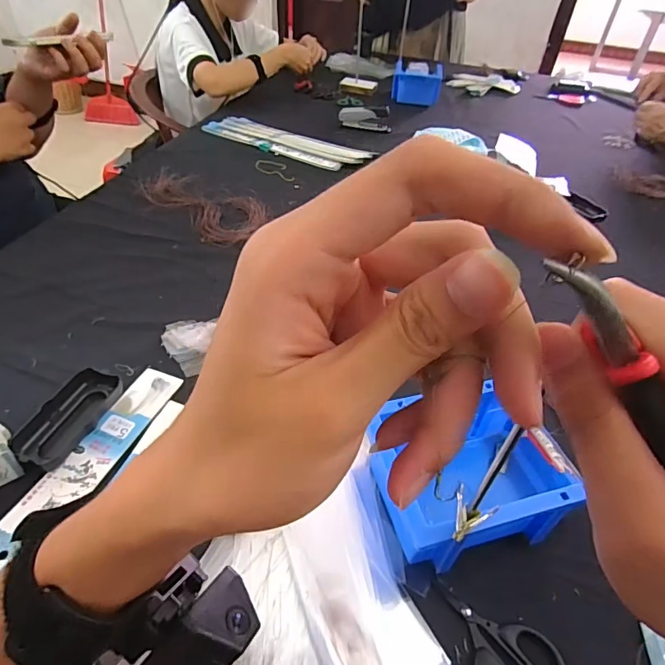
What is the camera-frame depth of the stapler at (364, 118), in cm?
116.0
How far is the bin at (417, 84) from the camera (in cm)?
138.4
